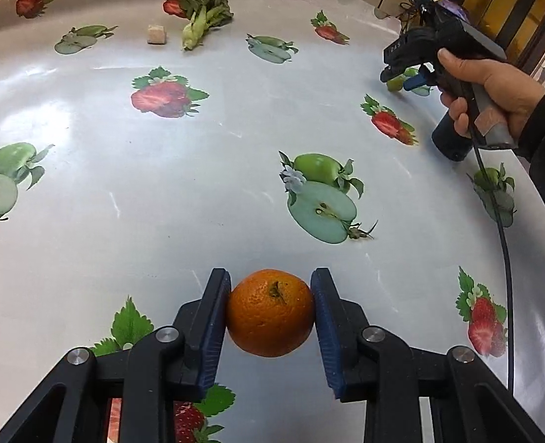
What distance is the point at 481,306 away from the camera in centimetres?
22.6

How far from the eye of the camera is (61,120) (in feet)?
0.70

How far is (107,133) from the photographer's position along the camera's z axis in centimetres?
21.9

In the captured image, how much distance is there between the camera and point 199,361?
0.07 meters

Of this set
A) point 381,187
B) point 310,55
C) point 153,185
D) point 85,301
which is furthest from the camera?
point 310,55

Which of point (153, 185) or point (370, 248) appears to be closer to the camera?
point (153, 185)

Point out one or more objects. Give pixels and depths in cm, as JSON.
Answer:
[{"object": "small beige cube", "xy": [157, 35], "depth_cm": 30.6}, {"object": "grape", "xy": [396, 84], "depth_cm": 40.1}, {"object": "orange mandarin", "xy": [270, 312], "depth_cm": 10.3}, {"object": "leafy green vegetable", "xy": [199, 18], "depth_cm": 32.5}]

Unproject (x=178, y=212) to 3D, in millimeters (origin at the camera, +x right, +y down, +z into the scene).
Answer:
(-64, -6, 200)

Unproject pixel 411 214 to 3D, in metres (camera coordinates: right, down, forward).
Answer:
(0.130, -0.005, 0.264)

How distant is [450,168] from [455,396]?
0.35m

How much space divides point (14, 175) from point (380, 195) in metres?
0.31

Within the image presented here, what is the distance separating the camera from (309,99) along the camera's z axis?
12.70 inches

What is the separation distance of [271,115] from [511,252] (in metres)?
0.32

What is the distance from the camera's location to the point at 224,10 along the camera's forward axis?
37.4 centimetres

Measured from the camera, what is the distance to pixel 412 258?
23.4 centimetres

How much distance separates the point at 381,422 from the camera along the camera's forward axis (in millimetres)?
52

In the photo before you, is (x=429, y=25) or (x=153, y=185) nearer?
(x=153, y=185)

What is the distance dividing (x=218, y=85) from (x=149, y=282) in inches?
8.65
